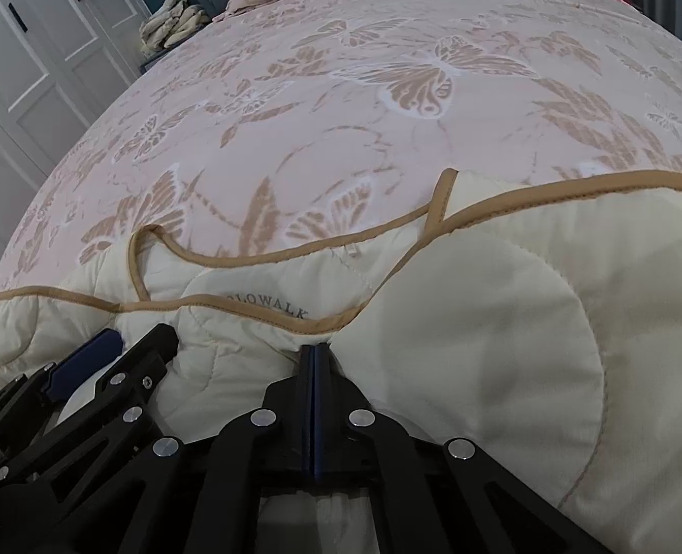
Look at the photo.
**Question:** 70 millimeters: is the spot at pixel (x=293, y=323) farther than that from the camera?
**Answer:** Yes

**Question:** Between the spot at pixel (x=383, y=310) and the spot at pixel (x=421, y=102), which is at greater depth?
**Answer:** The spot at pixel (x=421, y=102)

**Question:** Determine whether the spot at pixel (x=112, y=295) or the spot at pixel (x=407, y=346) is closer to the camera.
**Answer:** The spot at pixel (x=407, y=346)

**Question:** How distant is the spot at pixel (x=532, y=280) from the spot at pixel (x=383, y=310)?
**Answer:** 48 millimeters

